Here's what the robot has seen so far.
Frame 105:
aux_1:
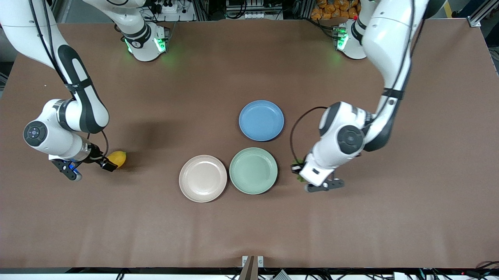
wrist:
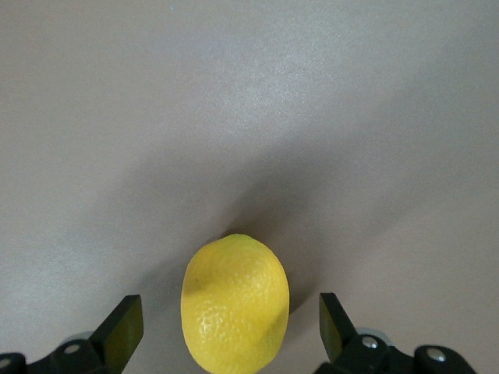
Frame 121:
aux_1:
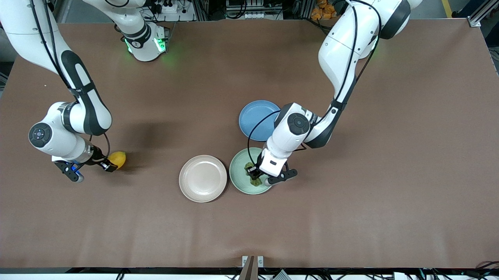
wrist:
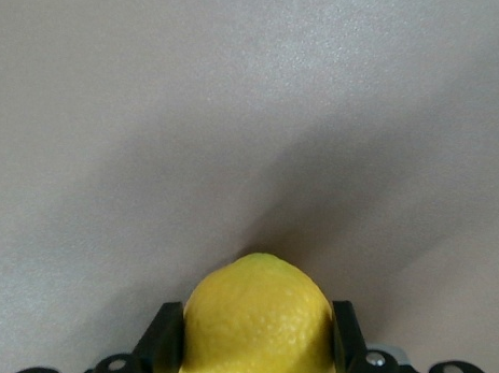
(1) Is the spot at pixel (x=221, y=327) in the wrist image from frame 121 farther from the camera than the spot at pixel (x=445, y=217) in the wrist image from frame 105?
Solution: no
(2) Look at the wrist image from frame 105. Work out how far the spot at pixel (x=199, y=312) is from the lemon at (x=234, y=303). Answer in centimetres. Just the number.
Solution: 1.9
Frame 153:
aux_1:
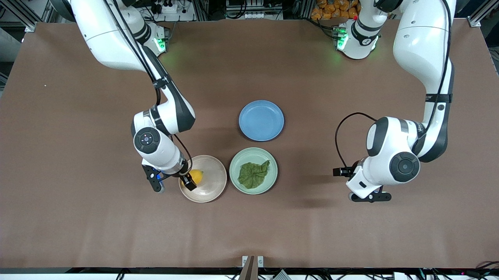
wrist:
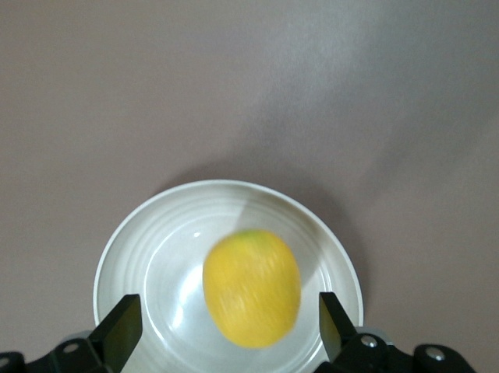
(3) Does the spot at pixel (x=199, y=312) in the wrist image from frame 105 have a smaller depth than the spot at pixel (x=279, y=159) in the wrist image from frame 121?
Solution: yes
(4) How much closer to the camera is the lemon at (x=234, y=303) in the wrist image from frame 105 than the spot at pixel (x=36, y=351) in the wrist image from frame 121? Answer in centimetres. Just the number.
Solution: 5.9
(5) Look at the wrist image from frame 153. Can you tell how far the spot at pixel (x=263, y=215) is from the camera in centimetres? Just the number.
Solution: 22.7
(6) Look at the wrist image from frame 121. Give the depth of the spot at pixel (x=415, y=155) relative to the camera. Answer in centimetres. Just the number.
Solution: 17.9
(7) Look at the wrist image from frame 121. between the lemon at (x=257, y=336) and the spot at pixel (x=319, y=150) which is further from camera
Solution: spot at pixel (x=319, y=150)
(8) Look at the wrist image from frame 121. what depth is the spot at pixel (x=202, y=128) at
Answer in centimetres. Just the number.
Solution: 18.5
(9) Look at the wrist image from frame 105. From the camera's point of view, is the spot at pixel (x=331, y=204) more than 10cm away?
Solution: yes
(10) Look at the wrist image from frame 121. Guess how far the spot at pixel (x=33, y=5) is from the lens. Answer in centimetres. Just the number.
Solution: 18.2
